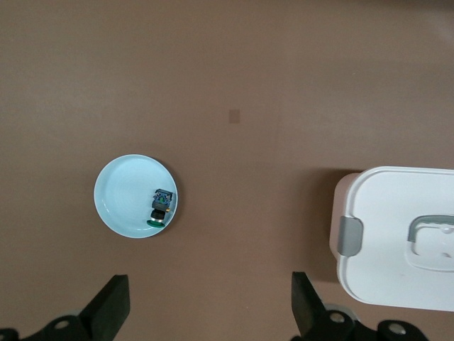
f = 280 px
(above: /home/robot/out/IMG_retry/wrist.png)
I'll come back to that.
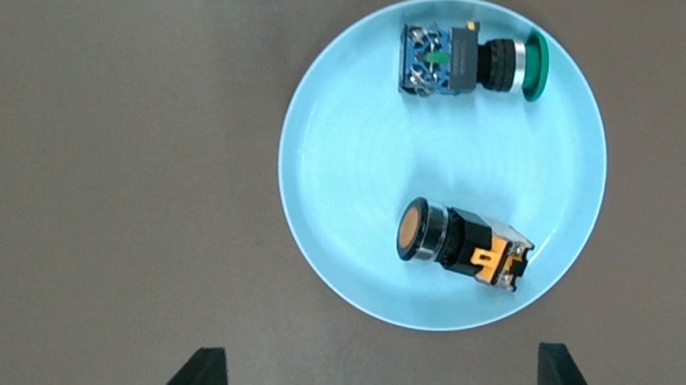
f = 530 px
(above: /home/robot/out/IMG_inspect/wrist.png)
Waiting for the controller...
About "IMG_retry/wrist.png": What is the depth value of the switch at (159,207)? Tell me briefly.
The switch at (159,207) lies at roughly 58.4 cm from the camera.
